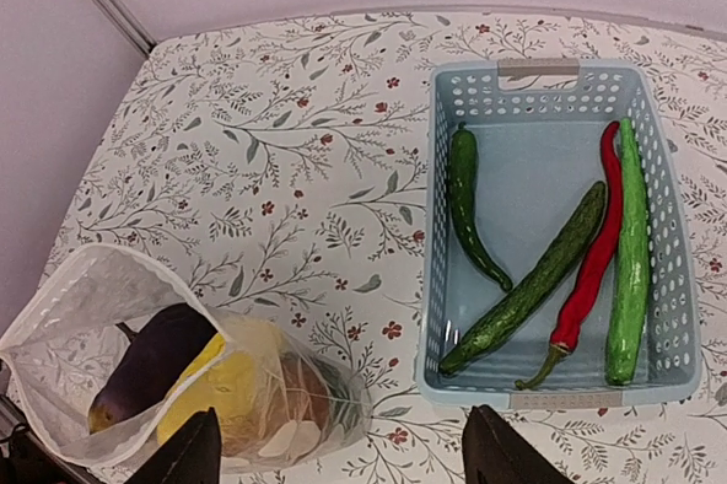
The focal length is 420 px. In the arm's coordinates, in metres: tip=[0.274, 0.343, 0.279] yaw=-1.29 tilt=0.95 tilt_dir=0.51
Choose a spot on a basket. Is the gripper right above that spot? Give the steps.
Basket: pixel (537, 132)
Spot straight below the gripper: (440, 413)
Error right in the picture ~ 0.135 m
Error up in the picture ~ 0.258 m
Picture right, in the arm's axes = (cos(yaw), sin(yaw)) = (cos(-1.29), sin(-1.29)) = (0.277, -0.961)
Picture up, in the arm's axes = (-sin(yaw), cos(yaw)) = (0.961, 0.277)
Move = error right * picture right + error up * picture up = 0.135 * (0.277, -0.961) + 0.258 * (0.961, 0.277) = (0.285, -0.058) m
New position = tip + move = (0.274, 0.343) + (0.285, -0.058) = (0.559, 0.285) m
Distance to move = sqrt(0.285**2 + (-0.058)**2) = 0.291 m
Lined up (within 0.02 m)? 0.291 >= 0.02, so no
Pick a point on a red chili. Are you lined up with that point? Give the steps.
Red chili: pixel (581, 301)
Spot straight below the gripper: (440, 413)
Error right in the picture ~ 0.130 m
Error up in the picture ~ 0.074 m
Picture right, in the arm's axes = (cos(yaw), sin(yaw)) = (cos(-1.29), sin(-1.29)) = (0.277, -0.961)
Picture up, in the arm's axes = (-sin(yaw), cos(yaw)) = (0.961, 0.277)
Move = error right * picture right + error up * picture up = 0.130 * (0.277, -0.961) + 0.074 * (0.961, 0.277) = (0.107, -0.104) m
New position = tip + move = (0.274, 0.343) + (0.107, -0.104) = (0.381, 0.239) m
Distance to move = sqrt(0.107**2 + (-0.104)**2) = 0.149 m
Lined up (within 0.02 m)? 0.149 >= 0.02, so no
